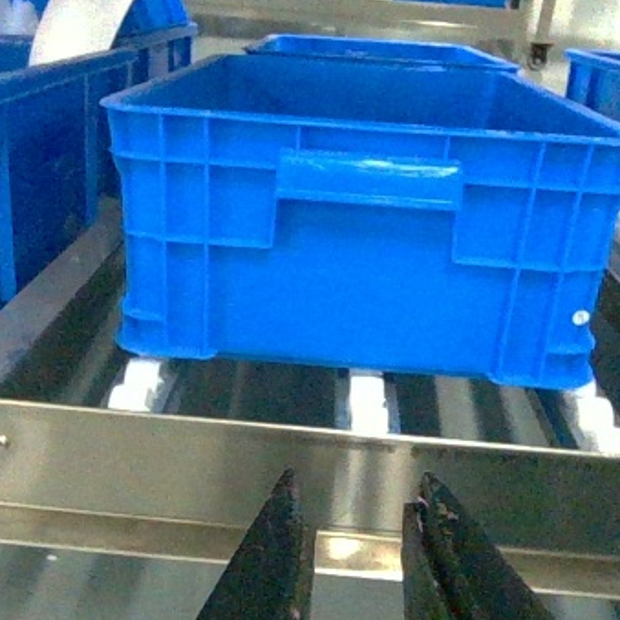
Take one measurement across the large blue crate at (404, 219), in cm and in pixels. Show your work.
Real size ≈ 28.4 cm
Endpoints: (123, 196), (611, 236)
Size in the image = √((611 − 123)² + (236 − 196)²) = 490 px
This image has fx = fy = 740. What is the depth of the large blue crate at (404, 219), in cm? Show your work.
Depth = focal length × real size ÷ size in the image = 740 × 28.4 ÷ 490 = 42.9 cm
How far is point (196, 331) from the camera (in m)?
0.46
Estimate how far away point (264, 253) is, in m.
0.44
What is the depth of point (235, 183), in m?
0.42
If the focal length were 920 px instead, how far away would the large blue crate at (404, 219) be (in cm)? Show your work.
Depth = focal length × real size ÷ size in the image = 920 × 28.4 ÷ 490 = 53.3 cm
